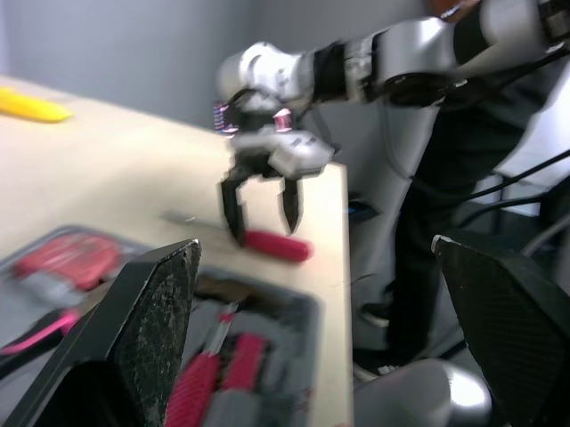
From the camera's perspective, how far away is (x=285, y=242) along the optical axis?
0.367m

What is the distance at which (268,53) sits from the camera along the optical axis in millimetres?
351

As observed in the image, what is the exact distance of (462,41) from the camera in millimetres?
295

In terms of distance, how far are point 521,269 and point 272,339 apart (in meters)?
0.201

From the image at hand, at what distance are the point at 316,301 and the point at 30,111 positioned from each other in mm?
555

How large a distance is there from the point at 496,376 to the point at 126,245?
29.3 centimetres

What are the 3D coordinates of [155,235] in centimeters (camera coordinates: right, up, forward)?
(-13.1, -2.0, 34.4)

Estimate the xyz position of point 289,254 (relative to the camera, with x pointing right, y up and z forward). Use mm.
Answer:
(1, -41, 362)

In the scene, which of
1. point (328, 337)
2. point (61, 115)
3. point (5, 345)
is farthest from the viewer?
point (61, 115)

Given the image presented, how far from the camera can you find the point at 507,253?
0.077m

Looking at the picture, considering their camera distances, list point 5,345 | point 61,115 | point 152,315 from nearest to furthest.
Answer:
point 152,315 < point 5,345 < point 61,115

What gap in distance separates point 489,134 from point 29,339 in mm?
915

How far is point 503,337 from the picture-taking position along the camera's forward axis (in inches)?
2.83

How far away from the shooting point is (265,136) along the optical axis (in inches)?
12.75

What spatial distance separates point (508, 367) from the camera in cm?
7.1

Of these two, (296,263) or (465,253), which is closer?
(465,253)

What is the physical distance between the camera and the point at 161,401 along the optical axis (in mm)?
72

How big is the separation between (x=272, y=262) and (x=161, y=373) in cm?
27.9

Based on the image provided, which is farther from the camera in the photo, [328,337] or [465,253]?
[328,337]

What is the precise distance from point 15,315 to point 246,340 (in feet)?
0.478

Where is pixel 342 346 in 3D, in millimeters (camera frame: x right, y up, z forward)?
(41, -101, 270)

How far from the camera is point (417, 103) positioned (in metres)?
0.343

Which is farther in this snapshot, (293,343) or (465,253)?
(293,343)
